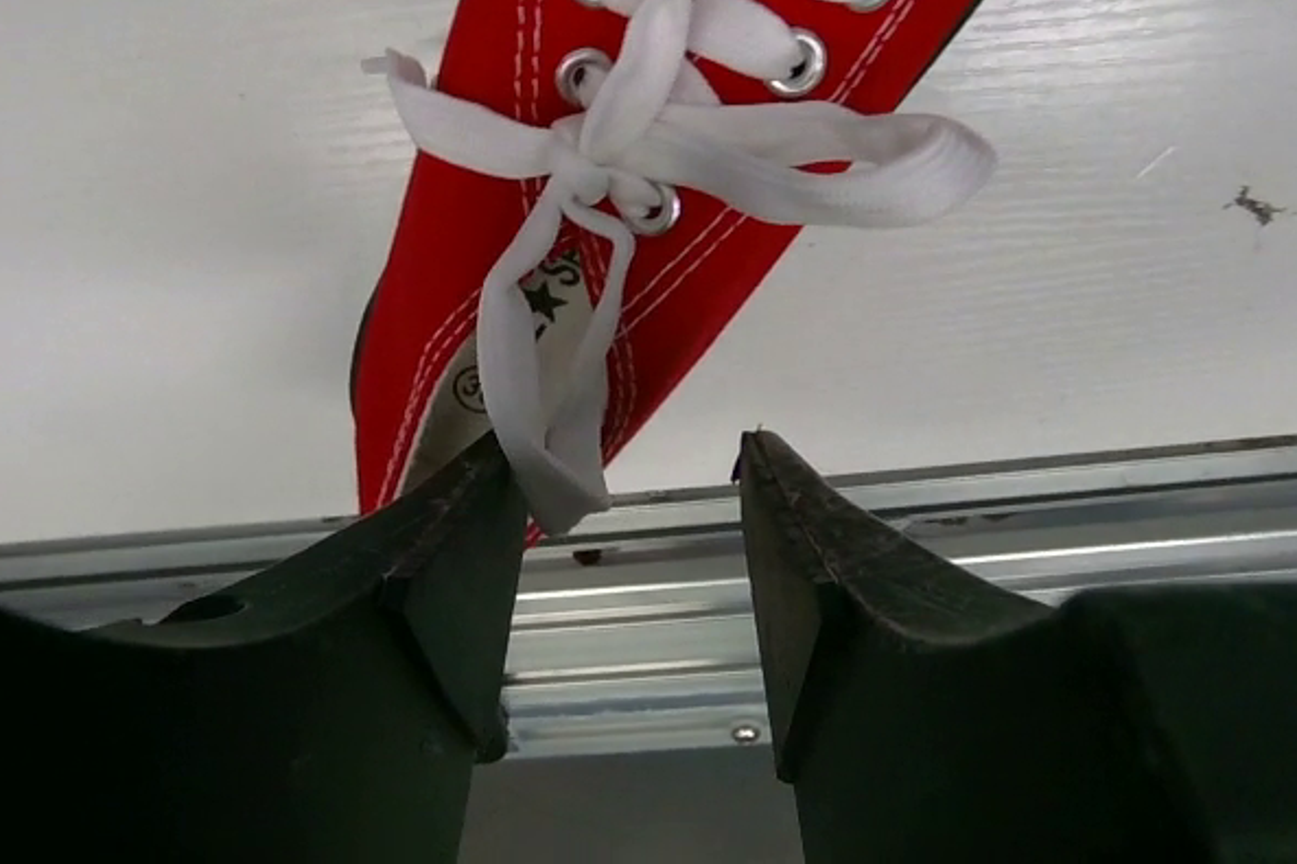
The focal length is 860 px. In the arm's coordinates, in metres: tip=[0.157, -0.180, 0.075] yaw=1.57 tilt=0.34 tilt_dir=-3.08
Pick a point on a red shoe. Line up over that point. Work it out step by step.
Red shoe: at (830, 16)
Spot straight below the gripper: (634, 408)
Offset right in the image ≈ 0.032 m
Offset up in the image ≈ 0.067 m
Image right, in the arm's axes = (cos(yaw), sin(yaw)) = (cos(1.57), sin(1.57)) = (0.001, 1.000)
Image up, in the arm's axes = (-sin(yaw), cos(yaw)) = (-1.000, 0.001)
Move = offset right × image right + offset up × image up = 0.032 × (0.001, 1.000) + 0.067 × (-1.000, 0.001) = (-0.067, 0.032) m
New position = tip + move = (0.157, -0.180) + (-0.067, 0.032) = (0.090, -0.148) m
Length of the move = √((-0.067)² + 0.032²) = 0.074 m
Lined up before moving (within 0.02 m)? 0.074 ≥ 0.02, so no
